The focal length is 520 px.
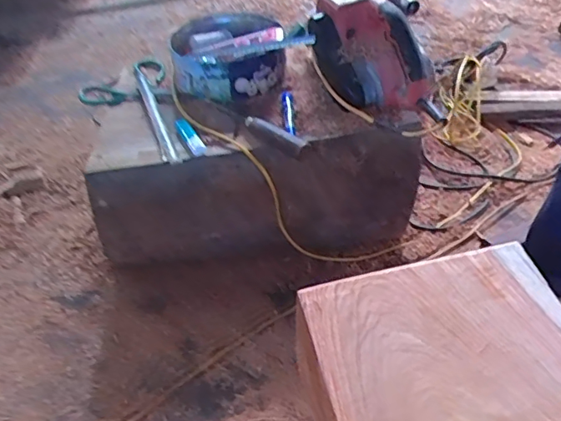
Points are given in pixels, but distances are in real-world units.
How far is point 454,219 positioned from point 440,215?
29 mm

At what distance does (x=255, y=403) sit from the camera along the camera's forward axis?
80.7cm

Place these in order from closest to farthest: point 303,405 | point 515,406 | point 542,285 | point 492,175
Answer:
point 515,406
point 542,285
point 303,405
point 492,175

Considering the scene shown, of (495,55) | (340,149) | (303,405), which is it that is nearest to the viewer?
(303,405)

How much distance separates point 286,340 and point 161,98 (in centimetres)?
50.2

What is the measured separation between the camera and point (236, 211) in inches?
36.03

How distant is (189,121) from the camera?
0.922m

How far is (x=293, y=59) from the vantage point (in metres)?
1.120

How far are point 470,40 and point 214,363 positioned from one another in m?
1.387

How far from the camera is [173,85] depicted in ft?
3.333

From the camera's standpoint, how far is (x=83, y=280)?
986mm

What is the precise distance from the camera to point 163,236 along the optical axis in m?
0.909

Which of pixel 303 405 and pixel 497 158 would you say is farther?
pixel 497 158

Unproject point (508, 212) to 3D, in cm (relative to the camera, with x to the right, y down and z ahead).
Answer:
(47.8, 0.4, 109.8)

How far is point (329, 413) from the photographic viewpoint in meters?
0.500

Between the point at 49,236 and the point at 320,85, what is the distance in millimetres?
625

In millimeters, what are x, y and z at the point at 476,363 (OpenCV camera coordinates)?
(183, 143, 491)

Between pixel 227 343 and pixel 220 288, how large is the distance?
0.357 ft

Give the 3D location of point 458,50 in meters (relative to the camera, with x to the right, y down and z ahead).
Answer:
(0.564, -0.506, 1.657)

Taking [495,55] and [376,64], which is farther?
[495,55]

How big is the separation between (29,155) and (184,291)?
0.581m

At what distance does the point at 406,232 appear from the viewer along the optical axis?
3.444 feet
